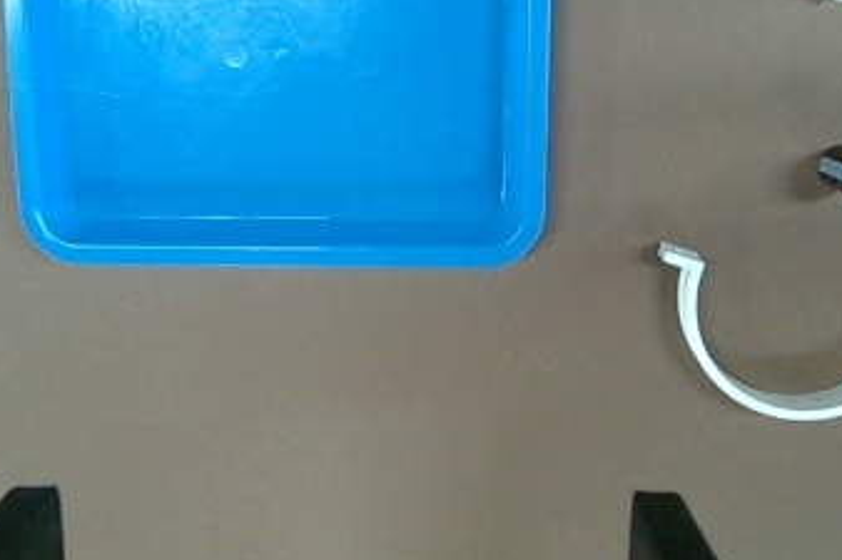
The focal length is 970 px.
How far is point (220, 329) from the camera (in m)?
0.651
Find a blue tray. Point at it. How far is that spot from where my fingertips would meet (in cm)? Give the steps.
Where the fingertips would meet: at (345, 547), depth: about 16.4 cm
Blue tray: at (280, 33), depth: about 61.1 cm
Forward = object depth - fingertip depth = 61.1 - 16.4 = 44.7 cm
Right of the fingertips: about -6.9 cm
Down from the fingertips: about -15.6 cm
Total distance = sqrt(forward^2 + right^2 + down^2) = sqrt(44.7^2 + (-6.9)^2 + (-15.6)^2) = 47.8 cm
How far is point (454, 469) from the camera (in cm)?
66.7
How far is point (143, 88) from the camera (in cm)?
62.0
